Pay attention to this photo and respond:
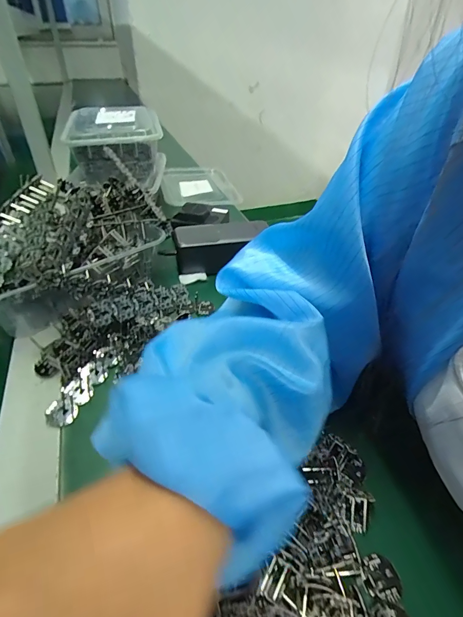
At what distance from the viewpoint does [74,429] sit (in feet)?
0.949

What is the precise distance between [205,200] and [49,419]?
1.584 ft

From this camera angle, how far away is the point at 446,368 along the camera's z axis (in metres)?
0.186

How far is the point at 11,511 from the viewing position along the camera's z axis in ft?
0.794

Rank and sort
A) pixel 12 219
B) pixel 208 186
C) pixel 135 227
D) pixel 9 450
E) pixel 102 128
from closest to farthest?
pixel 9 450 < pixel 12 219 < pixel 135 227 < pixel 102 128 < pixel 208 186

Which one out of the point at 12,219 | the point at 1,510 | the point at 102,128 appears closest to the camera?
the point at 1,510

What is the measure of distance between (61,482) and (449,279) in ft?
0.930

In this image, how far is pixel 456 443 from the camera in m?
0.183

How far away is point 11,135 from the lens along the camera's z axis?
2282 mm

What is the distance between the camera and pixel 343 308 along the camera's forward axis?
23.0 cm

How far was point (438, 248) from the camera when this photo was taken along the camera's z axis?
0.179 m

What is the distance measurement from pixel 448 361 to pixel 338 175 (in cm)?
12.4

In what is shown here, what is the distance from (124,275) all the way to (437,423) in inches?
13.79

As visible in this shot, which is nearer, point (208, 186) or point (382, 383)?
point (382, 383)

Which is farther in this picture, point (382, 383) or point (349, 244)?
point (382, 383)

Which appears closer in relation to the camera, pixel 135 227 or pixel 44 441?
pixel 44 441

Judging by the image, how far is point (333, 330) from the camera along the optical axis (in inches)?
9.36

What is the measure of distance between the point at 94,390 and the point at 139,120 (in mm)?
513

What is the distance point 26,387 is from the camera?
322 mm

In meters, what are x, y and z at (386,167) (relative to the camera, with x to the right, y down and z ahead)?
(0.088, -0.080, 0.199)

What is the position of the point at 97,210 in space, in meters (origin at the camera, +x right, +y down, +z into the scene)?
(-0.167, -0.122, 0.436)

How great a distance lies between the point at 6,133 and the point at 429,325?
2779 mm

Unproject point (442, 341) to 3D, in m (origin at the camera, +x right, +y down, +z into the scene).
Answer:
(0.114, 0.018, 0.189)
